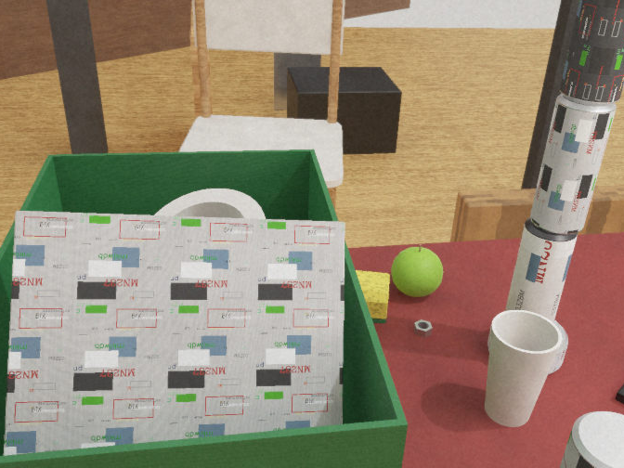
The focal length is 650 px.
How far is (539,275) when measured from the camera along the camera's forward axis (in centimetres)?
66.4

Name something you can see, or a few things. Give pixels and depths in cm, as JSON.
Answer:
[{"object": "can", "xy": [539, 271], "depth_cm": 66.2}, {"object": "nut", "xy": [422, 329], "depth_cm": 76.2}]

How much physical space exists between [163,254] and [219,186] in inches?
10.82

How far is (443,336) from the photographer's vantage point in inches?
30.20

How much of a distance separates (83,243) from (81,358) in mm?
69

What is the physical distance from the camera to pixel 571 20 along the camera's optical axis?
6.731ft

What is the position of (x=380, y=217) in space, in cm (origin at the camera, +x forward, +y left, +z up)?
(242.8, -25.4, 6.0)

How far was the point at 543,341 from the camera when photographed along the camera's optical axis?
0.636 m

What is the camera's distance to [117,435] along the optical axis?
15.80 inches

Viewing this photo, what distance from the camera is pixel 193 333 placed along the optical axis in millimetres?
414

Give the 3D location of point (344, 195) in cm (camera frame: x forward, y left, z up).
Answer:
(257.6, -13.0, 15.2)

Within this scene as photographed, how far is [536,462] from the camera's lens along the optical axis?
60.9 centimetres

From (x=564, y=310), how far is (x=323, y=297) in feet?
1.636

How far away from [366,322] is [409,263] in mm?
382

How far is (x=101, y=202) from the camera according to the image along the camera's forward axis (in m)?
0.674
